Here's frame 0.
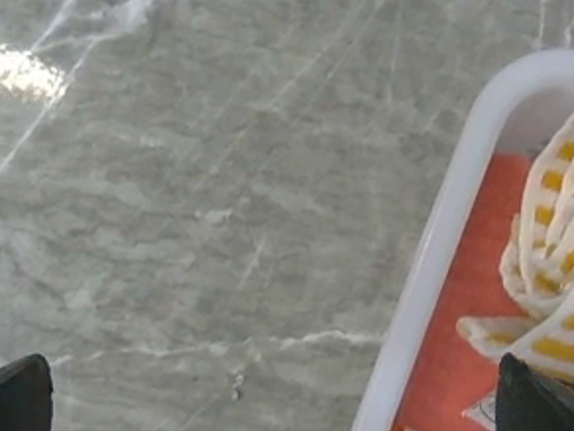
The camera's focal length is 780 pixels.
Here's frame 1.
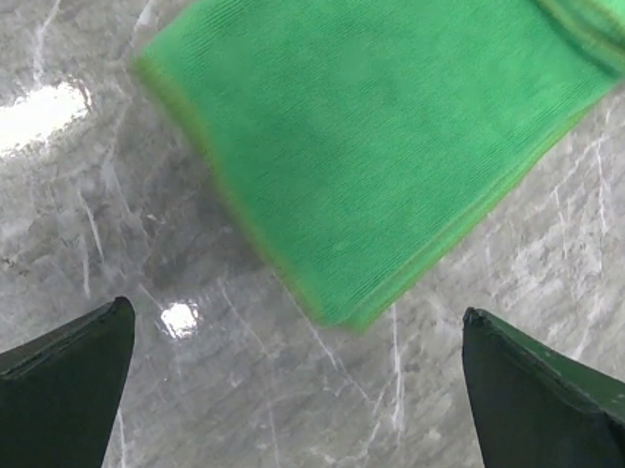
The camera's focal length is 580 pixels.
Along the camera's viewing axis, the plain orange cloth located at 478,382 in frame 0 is 32 centimeters out.
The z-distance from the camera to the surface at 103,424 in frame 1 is 13 centimeters.
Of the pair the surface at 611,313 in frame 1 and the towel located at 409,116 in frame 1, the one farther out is the surface at 611,313 in frame 1.
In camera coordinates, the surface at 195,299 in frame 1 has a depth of 24 centimeters.
